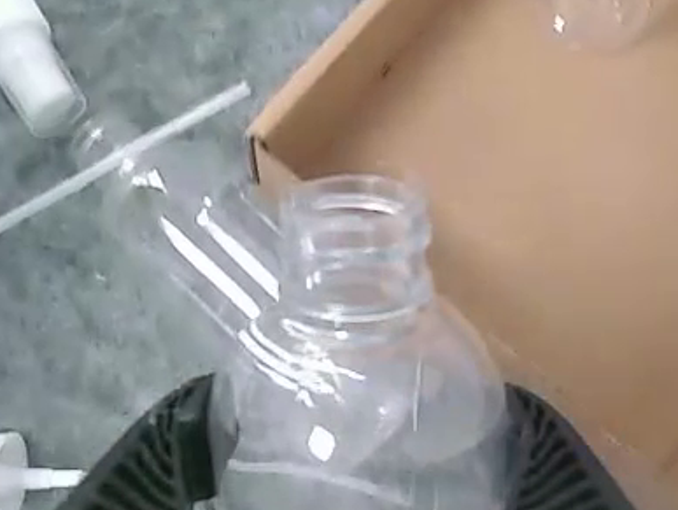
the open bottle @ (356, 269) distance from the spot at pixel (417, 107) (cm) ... 16
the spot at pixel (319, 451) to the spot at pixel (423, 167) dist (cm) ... 16
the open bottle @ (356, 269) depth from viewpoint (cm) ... 12
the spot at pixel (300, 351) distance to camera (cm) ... 12
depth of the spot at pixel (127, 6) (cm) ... 26
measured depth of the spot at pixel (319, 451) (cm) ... 12
